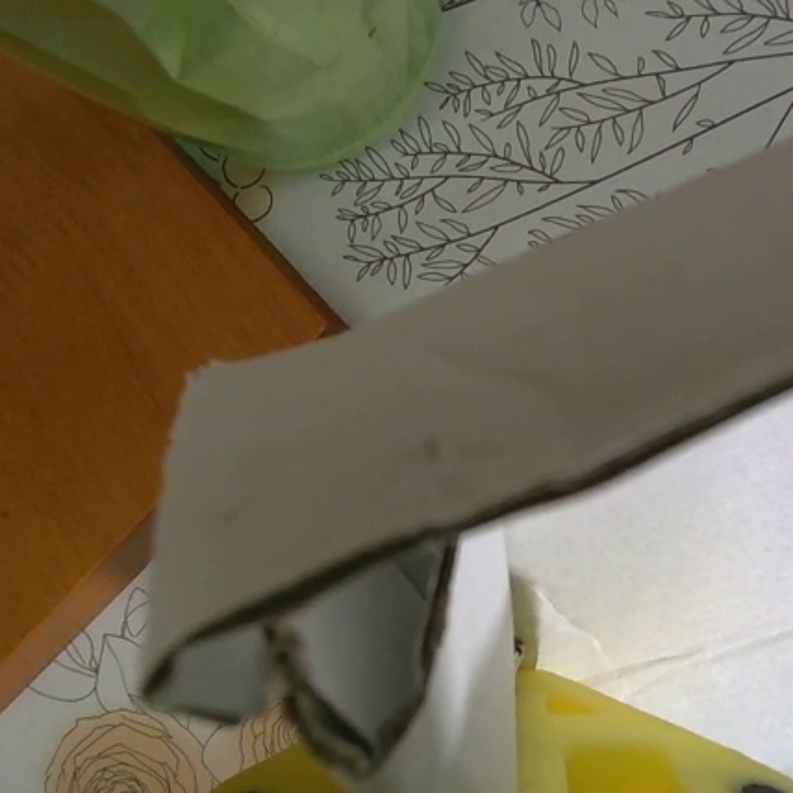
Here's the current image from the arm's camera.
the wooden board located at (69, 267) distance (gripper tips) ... 0.114 m
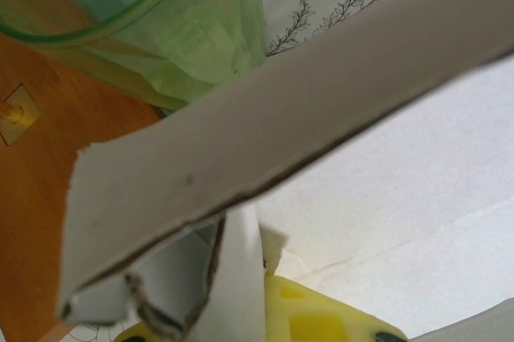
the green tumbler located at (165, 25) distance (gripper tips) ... 0.075 m
